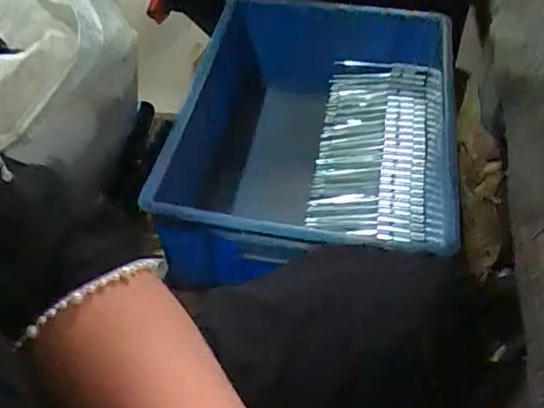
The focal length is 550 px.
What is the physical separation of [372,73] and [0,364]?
601 millimetres

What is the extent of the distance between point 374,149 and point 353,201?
0.074 meters

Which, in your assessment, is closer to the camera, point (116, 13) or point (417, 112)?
point (116, 13)

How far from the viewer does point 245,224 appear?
49.5cm

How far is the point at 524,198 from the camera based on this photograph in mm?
289

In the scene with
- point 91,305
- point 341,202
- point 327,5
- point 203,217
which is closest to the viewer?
point 91,305

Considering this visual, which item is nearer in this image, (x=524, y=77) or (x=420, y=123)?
(x=524, y=77)

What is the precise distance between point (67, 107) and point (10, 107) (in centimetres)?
11.0

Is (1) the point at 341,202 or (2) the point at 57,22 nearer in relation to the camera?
(2) the point at 57,22

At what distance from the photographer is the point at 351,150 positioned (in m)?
0.675

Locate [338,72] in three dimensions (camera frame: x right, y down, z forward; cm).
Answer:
(9.4, -18.4, 77.2)

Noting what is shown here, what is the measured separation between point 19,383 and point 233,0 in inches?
24.55

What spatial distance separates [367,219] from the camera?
58.2 centimetres

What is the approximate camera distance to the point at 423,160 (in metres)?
0.625

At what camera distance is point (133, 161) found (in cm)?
85.9

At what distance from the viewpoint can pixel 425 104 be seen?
68.3 centimetres

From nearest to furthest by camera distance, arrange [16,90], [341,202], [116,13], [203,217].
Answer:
1. [16,90]
2. [203,217]
3. [116,13]
4. [341,202]

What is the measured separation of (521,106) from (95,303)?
0.251 metres

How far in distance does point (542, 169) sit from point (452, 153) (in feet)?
0.926

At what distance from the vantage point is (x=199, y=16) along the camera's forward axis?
1.148 metres

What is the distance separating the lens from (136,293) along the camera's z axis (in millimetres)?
292

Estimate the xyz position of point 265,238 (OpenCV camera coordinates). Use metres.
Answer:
(-0.005, 0.032, 0.503)

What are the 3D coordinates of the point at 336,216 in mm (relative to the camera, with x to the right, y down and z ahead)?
(71, 13, 602)
